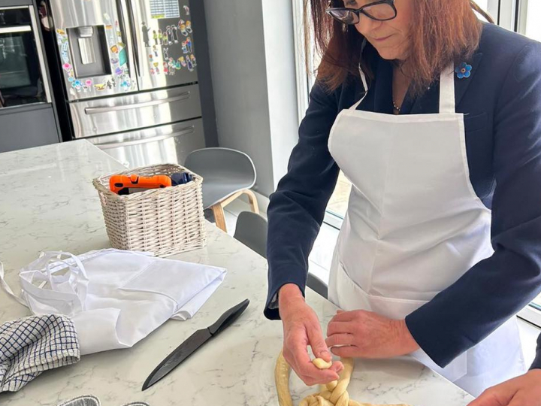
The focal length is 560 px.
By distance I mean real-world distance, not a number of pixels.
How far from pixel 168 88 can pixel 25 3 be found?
900 millimetres

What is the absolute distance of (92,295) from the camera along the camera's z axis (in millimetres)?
1058

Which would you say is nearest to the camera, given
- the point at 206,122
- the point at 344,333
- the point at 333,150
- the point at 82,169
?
the point at 344,333

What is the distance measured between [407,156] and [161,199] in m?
0.55

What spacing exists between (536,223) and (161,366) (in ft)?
1.96

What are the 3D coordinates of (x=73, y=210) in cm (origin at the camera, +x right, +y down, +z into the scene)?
(-54, 2, 155)

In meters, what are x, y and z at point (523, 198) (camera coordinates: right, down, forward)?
(0.36, -0.01, 0.79)

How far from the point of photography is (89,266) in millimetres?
1139

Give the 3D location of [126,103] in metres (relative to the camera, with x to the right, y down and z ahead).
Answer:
(-0.86, -0.60, 3.37)

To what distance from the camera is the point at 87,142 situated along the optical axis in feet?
7.35

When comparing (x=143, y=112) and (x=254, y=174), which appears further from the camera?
(x=143, y=112)

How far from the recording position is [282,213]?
3.56 feet

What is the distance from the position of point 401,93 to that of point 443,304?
39 centimetres

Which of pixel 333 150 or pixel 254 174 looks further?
pixel 254 174

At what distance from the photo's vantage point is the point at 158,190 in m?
1.21

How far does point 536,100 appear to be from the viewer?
2.63 ft

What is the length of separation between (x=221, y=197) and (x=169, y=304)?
3.95 ft

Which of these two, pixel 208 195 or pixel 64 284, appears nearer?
pixel 64 284

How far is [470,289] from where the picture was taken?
32.2 inches

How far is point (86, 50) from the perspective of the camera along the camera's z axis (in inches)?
126

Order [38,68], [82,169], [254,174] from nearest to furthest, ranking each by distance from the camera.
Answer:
1. [82,169]
2. [254,174]
3. [38,68]

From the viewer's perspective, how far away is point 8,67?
3.07 meters

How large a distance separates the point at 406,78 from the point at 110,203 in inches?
26.4
